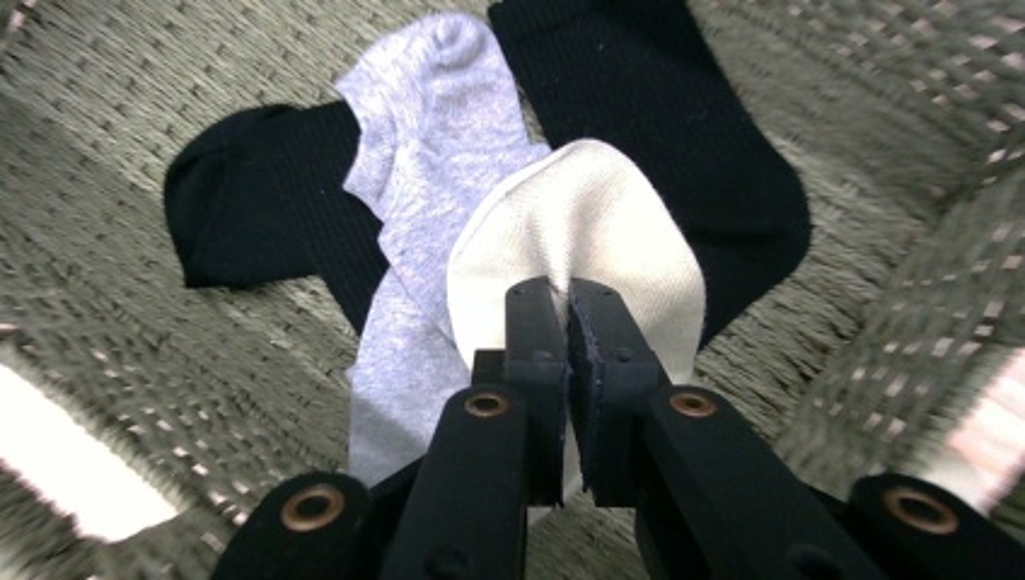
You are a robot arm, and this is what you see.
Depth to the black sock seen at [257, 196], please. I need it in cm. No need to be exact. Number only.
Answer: 21
